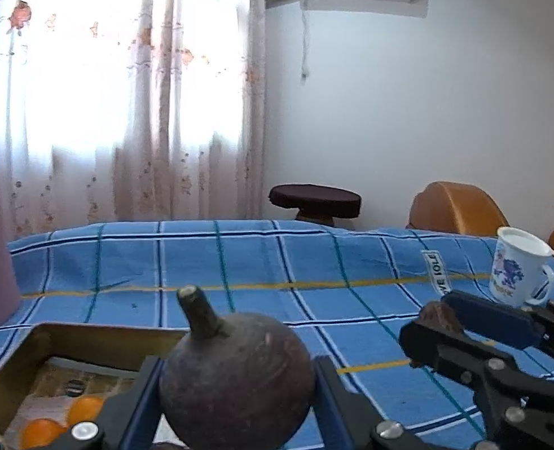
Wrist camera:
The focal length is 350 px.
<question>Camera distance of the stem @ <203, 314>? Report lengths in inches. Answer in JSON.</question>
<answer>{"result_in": 3.5}</answer>
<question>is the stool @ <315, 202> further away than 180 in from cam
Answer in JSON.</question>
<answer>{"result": false}</answer>
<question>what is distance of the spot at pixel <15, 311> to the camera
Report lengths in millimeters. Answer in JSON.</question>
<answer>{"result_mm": 303}</answer>
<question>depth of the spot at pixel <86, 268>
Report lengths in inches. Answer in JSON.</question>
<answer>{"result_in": 14.8}</answer>
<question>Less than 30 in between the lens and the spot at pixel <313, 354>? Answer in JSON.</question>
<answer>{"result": true}</answer>
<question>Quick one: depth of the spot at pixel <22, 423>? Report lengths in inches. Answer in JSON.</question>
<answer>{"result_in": 6.3}</answer>
